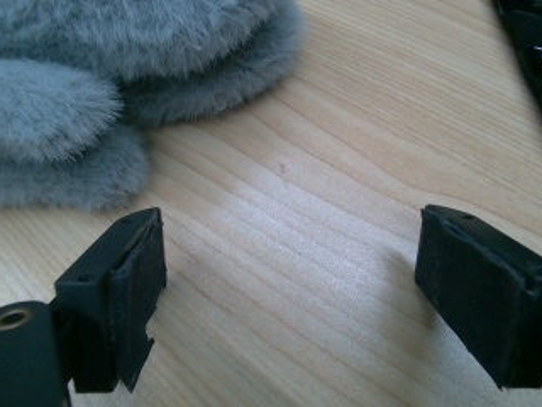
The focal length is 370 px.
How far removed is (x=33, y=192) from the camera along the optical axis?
0.110m

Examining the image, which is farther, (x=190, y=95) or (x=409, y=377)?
(x=190, y=95)

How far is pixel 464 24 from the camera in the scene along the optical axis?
16.5 centimetres

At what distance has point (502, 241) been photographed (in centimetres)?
7.0

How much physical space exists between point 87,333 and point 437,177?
0.111 m

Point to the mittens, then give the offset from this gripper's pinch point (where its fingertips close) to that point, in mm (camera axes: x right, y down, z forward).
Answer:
[68,94], offset (-62, -37, -11)

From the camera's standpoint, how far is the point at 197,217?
114 millimetres

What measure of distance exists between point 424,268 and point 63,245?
10.2 centimetres

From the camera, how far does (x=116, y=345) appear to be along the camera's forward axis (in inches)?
2.51

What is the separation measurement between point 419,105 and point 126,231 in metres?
0.115

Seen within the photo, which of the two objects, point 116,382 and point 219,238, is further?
point 219,238

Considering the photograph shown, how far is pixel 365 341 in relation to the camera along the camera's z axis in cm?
9.8

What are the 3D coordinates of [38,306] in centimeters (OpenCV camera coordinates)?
(-3.9, 1.7, 6.0)

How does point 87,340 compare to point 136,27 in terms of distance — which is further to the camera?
point 136,27

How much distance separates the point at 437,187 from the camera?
12.2 centimetres

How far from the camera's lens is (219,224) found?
11.3 cm

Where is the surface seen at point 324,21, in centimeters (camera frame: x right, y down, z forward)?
(2.4, -8.1, 16.4)

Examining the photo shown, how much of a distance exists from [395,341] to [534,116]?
103mm
